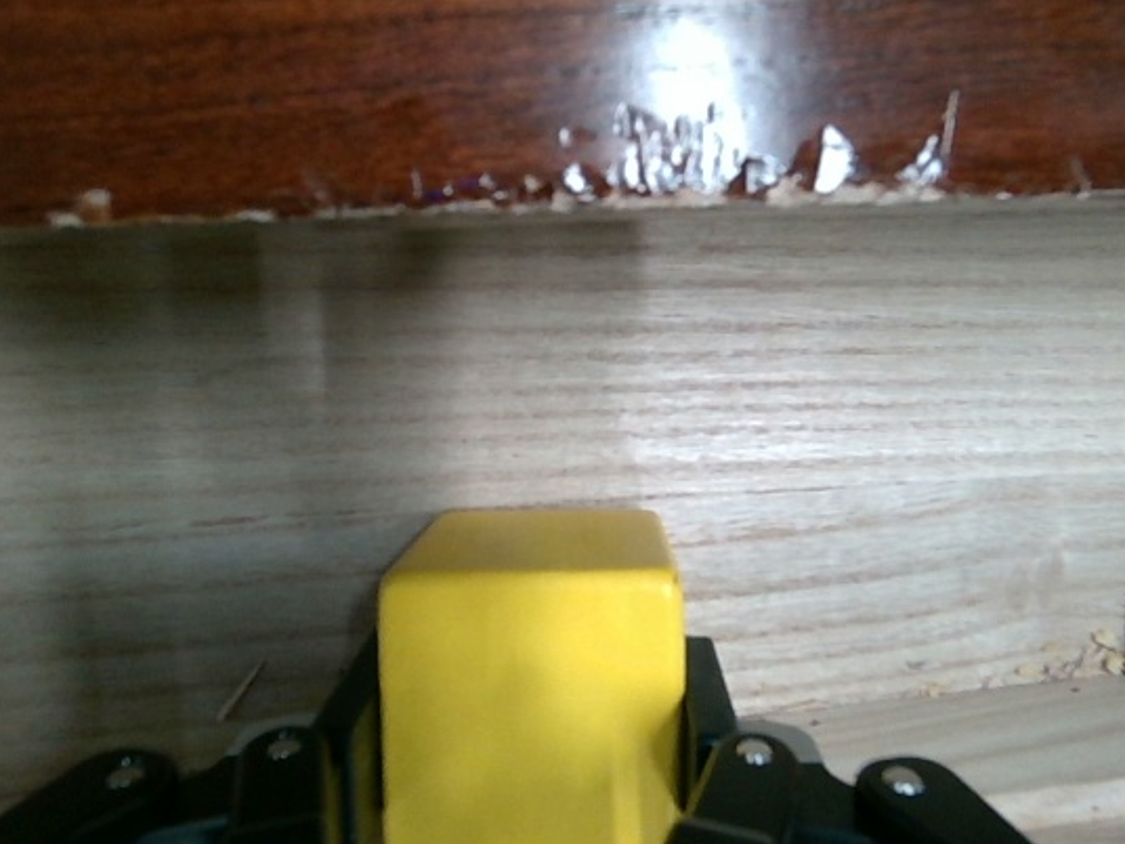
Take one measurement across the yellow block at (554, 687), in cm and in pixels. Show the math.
Real size: about 5.0 cm
Endpoints: (380, 687), (683, 687)
Size in pixels = 683 - 380 = 303 px
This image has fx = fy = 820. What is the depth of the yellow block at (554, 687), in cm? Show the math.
Depth = focal length * real size / size in pixels = 820 * 5.0 / 303 = 13.5 cm
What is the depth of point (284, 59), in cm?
8.4
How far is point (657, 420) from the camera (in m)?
0.184
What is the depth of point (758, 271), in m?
0.185
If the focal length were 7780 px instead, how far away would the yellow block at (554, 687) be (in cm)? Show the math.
Depth = focal length * real size / size in pixels = 7780 * 5.0 / 303 = 128.4 cm
